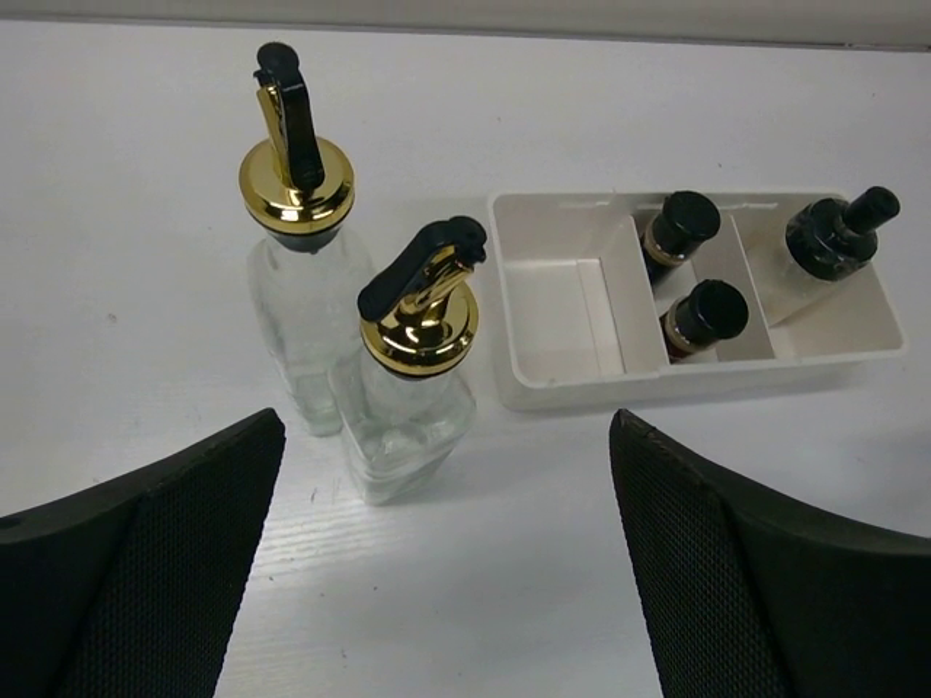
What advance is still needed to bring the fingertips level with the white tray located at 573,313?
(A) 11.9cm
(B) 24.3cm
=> B
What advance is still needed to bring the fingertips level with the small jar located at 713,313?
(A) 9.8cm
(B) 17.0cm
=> B
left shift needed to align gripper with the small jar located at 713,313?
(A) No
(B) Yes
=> A
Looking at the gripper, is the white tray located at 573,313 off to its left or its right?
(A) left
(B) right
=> B
